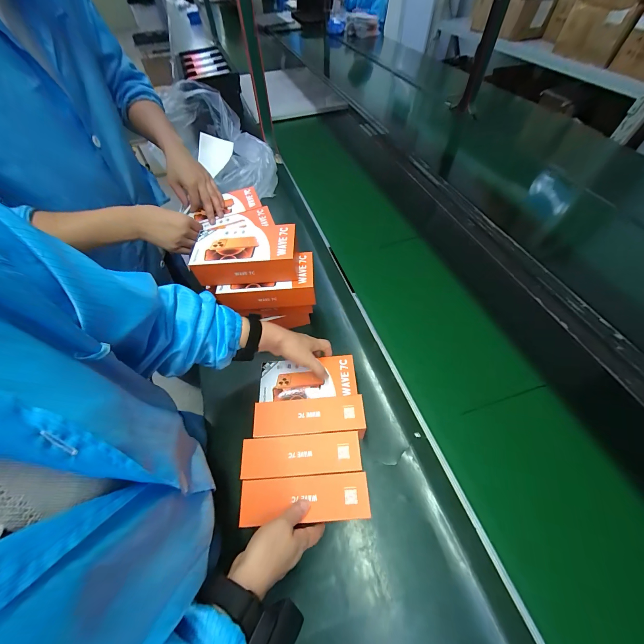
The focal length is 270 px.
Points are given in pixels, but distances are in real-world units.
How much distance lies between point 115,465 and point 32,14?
0.698 metres

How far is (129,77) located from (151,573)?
89.4 cm

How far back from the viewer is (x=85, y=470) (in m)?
0.167

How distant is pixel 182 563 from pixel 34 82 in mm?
716

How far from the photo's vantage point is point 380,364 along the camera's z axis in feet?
1.907

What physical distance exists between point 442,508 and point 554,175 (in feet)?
7.283

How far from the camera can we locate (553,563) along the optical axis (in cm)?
52.7

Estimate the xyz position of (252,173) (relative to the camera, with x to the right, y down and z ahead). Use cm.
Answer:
(-24.1, -51.5, 94.8)

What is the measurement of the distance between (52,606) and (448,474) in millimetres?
502

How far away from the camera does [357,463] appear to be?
404 millimetres

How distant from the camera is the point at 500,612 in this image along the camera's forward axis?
0.374 m

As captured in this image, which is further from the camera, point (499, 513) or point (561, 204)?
point (561, 204)

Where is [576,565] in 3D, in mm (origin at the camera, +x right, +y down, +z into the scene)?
(477, 457, 513)

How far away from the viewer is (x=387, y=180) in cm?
121.8

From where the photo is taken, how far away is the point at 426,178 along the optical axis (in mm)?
1032

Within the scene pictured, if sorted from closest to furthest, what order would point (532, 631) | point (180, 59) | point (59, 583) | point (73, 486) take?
point (59, 583) → point (73, 486) → point (532, 631) → point (180, 59)

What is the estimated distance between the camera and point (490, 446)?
0.636 meters

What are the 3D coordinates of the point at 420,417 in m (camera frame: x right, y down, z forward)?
(0.190, 0.183, 0.527)

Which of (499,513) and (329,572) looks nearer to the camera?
(329,572)

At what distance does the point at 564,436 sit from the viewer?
0.584m

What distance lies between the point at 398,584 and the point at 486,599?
0.119 meters

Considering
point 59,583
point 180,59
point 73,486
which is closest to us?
point 59,583

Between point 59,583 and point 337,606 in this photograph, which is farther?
point 337,606
